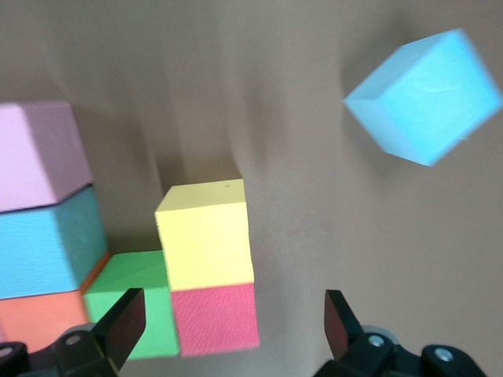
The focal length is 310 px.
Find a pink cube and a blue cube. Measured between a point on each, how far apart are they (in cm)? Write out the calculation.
Pink cube: pixel (35, 153), depth ≈ 18.4 cm
Blue cube: pixel (47, 244), depth ≈ 19.8 cm
Offset in the image plane ≈ 5.8 cm
Depth offset = 19.8 - 18.4 = 1.4 cm
Distance = √(offset in the image plane² + depth offset²) = √(5.8² + 1.4²) = 6.0 cm
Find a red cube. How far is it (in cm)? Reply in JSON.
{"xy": [214, 318], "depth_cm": 21.7}
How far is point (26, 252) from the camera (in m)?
0.198
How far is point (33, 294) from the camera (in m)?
0.207
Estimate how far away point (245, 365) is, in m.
0.315
